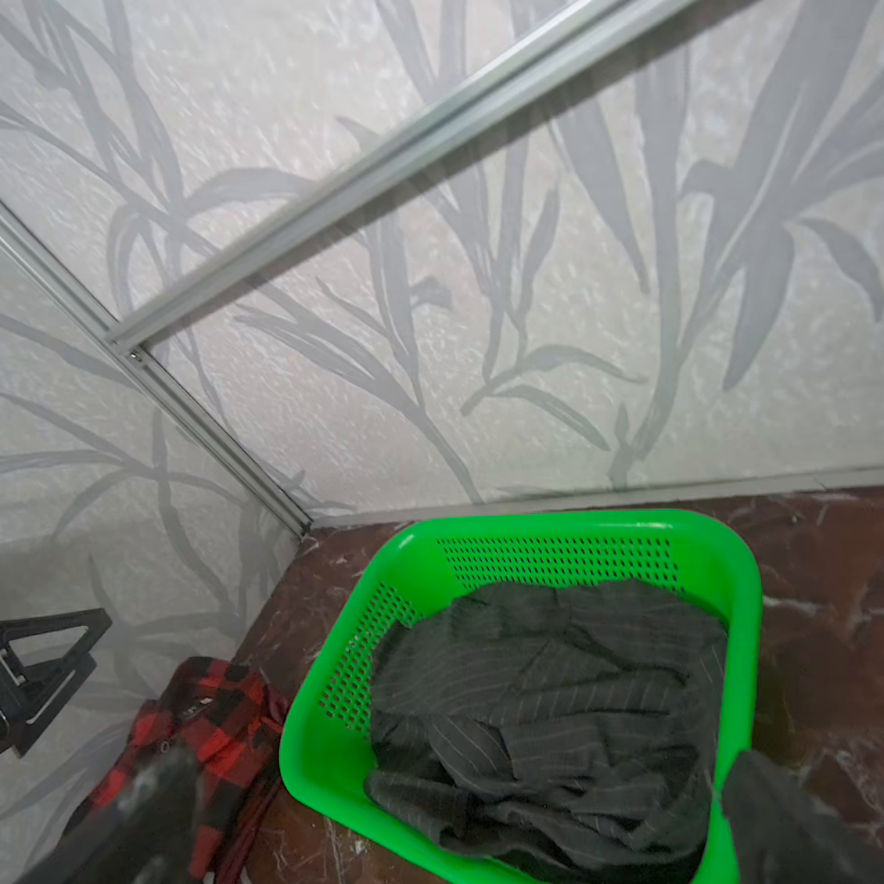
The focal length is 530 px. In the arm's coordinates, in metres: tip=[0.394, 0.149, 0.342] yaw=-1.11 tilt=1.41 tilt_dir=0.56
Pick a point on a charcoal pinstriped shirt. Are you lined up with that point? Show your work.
Charcoal pinstriped shirt: at (544, 715)
Where the gripper would land if it went straight down: below the image
Error right in the image ≈ -0.085 m
Error up in the image ≈ 0.171 m
Image right, in the arm's axes = (cos(yaw), sin(yaw)) = (cos(-1.11), sin(-1.11)) = (0.445, -0.896)
Image up, in the arm's axes = (-sin(yaw), cos(yaw)) = (0.896, 0.445)
Move = error right × image right + error up × image up = -0.085 × (0.445, -0.896) + 0.171 × (0.896, 0.445) = (0.115, 0.152) m
Target = tip + move = (0.394, 0.149) + (0.115, 0.152) = (0.509, 0.301) m
Distance to move = √(0.115² + 0.152²) = 0.191 m
Lined up (within 0.02 m)? 0.191 ≥ 0.02, so no
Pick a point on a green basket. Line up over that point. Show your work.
Green basket: at (585, 523)
Where the gripper would land if it went straight down: below the image
Error right in the image ≈ -0.008 m
Error up in the image ≈ 0.293 m
Image right, in the arm's axes = (cos(yaw), sin(yaw)) = (cos(-1.11), sin(-1.11)) = (0.445, -0.896)
Image up, in the arm's axes = (-sin(yaw), cos(yaw)) = (0.896, 0.445)
Move = error right × image right + error up × image up = -0.008 × (0.445, -0.896) + 0.293 × (0.896, 0.445) = (0.259, 0.138) m
Target = tip + move = (0.394, 0.149) + (0.259, 0.138) = (0.653, 0.287) m
Distance to move = √(0.259² + 0.138²) = 0.293 m
Lined up to begin with (within 0.02 m)? 0.293 ≥ 0.02, so no
